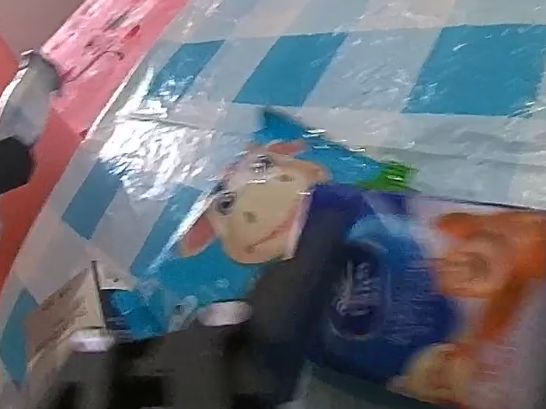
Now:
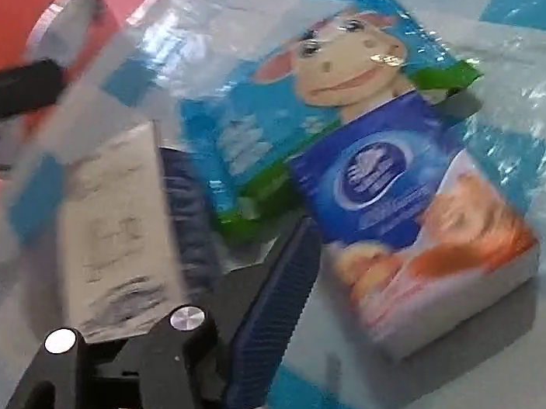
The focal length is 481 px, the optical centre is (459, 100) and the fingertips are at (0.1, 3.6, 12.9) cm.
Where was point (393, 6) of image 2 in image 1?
[298, 128]
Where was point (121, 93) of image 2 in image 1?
[80, 222]
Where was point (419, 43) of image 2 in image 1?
[336, 157]
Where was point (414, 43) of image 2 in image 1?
[332, 159]
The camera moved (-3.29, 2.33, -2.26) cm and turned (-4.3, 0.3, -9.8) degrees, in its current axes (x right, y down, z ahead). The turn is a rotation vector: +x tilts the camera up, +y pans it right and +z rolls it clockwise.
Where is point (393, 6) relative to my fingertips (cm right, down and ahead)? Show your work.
In image 1: (298, 128)
Lens distortion: small
With the camera's turn undone = (298, 128) rotated by (4.3, -0.3, 9.8) degrees = (296, 64)
Parallax in x = 296 − 393 = -97 px
Pixels from centre = 296 − 459 = -163 px
Depth = (focal length × move right − pixels from centre × move ahead) ÷ parallax = (481 × (-3.29) − (-163) × (-2.26)) ÷ (-97) = (-1582.49 − 368.38) ÷ (-97) = -1950.87 ÷ (-97) = 20.1 cm
Right of the camera = (x − centre x) × depth ÷ focal length = (393 − 459) × 20.1 ÷ 481 = -2.8 cm
Down from the camera = (y − centre y) × depth ÷ focal length = (6 − 100) × 20.1 ÷ 481 = -3.9 cm
From the fingertips = (right, down, depth) − fingertips = (-2.8, -3.9, 20.1) − (0.1, 3.6, 12.9) = (-2.9, -7.5, 7.2) cm
Would the fingertips close on that exact spot? no
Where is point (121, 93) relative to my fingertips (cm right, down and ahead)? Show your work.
In image 1: (80, 222)
Lens distortion: too large to triangulate
Estimated depth ≈ 24.2 cm
Right of the camera ≈ -20.8 cm
Down from the camera ≈ -0.4 cm
From the fingertips = (right, down, depth) − fingertips = (-20.8, -0.4, 24.2) − (0.1, 3.6, 12.9) = (-20.9, -4.0, 11.3) cm
Would the fingertips close on that exact spot? no
